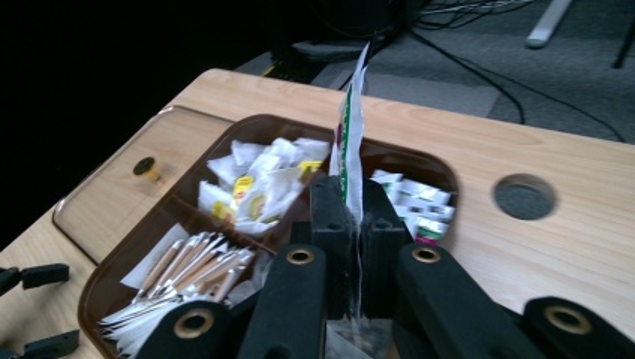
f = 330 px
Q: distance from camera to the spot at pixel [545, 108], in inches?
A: 44.7
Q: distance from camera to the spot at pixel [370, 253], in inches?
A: 3.0
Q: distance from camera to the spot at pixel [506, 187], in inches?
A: 11.7
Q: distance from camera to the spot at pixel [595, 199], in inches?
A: 10.4
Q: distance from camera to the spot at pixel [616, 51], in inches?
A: 47.3
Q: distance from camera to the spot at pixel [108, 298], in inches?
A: 11.3
